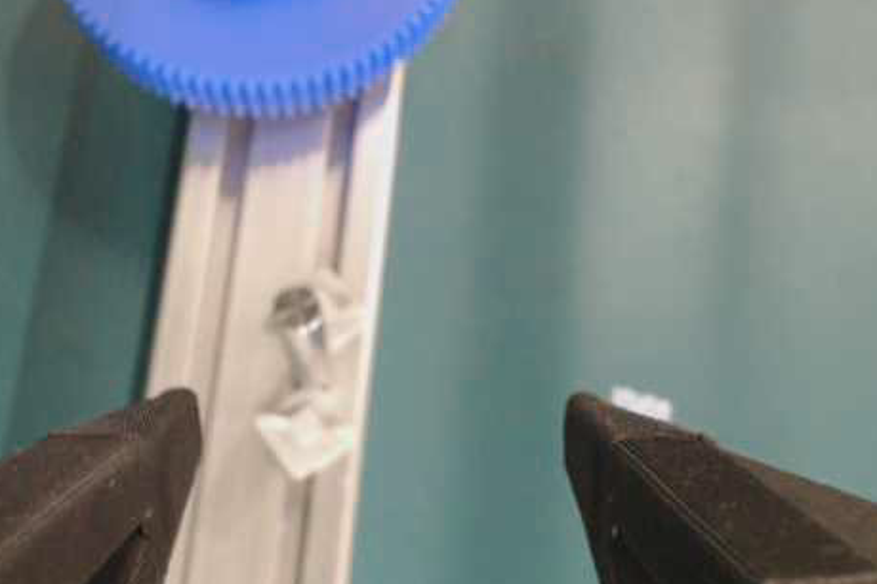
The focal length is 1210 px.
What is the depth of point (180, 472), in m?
0.157
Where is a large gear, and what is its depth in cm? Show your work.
Location: (235, 18)
Edge pixels: (79, 20), (441, 20)
Size in the image = 441 - 79 = 362 px
Real size ≈ 9.4 cm
Distance = focal length * real size / size in the image = 1210 * 9.4 / 362 = 31.4 cm
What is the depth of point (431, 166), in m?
0.349
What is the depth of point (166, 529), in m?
0.152
